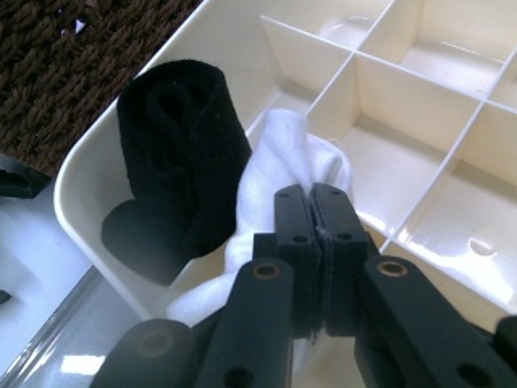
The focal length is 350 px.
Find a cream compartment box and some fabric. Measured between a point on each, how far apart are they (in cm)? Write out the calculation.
Cream compartment box: pixel (458, 91), depth ≈ 13.3 cm
Fabric: pixel (184, 141), depth ≈ 13.2 cm
Difference across the image ≈ 10.5 cm
Depth difference = 13.3 − 13.2 = 0.1 cm
Straight-line distance = √(difference across the image² + depth difference²) = √(10.5² + 0.1²) = 10.5 cm
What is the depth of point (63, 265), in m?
0.216
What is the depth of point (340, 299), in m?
0.077
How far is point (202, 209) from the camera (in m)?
0.133
